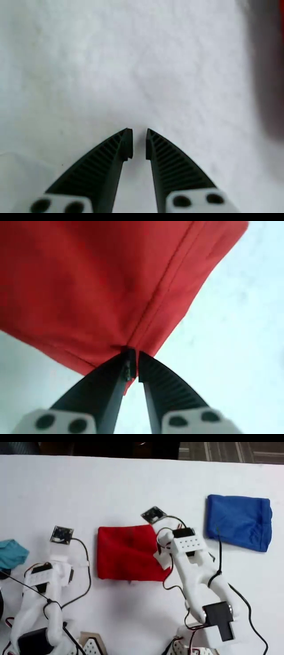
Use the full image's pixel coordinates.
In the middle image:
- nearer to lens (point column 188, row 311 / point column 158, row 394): point column 158, row 394
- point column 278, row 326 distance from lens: 16 cm
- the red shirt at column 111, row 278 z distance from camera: 14 cm
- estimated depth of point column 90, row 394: 9 cm
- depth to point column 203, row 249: 13 cm
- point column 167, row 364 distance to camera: 17 cm
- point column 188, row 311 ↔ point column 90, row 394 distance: 9 cm
